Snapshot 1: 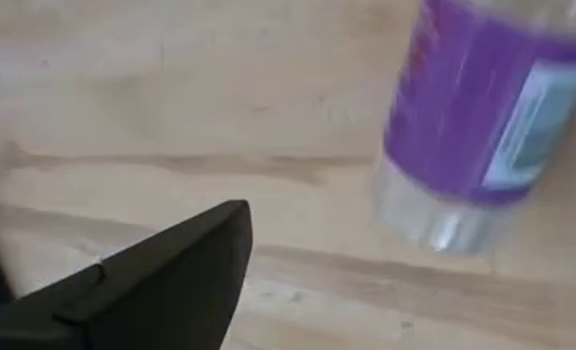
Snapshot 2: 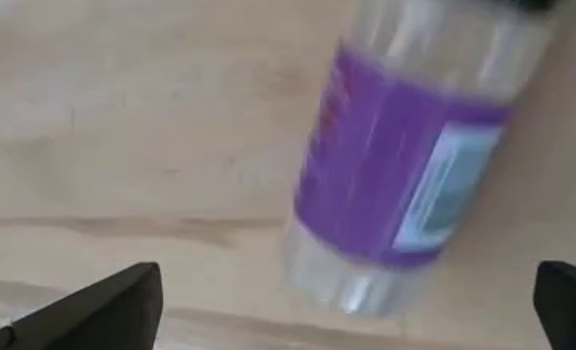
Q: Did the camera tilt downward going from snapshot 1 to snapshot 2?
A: No.
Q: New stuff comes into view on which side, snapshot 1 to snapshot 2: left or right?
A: Right.
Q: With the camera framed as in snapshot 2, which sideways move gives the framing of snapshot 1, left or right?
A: Left.
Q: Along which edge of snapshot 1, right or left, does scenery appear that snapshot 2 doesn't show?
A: Left.
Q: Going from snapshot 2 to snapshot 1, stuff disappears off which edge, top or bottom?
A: Top.
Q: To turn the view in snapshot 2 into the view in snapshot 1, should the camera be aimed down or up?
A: Down.
